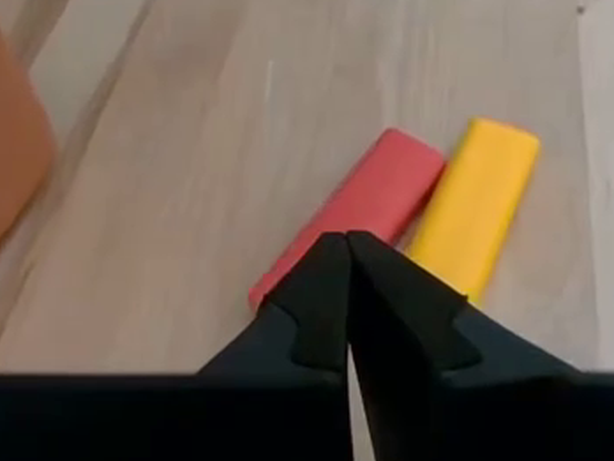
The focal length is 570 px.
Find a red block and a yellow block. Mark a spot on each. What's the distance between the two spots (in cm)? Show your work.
Red block: at (374, 204), depth ~ 18.2 cm
Yellow block: at (461, 232), depth ~ 17.0 cm
Difference across the image ~ 2.5 cm
Depth difference = 18.2 - 17.0 = 1.2 cm
Distance = sqrt(difference across the image**2 + depth difference**2) = sqrt(2.5**2 + 1.2**2) = 2.8 cm
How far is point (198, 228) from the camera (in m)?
0.202
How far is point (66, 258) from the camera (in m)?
0.204
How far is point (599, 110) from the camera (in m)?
0.202
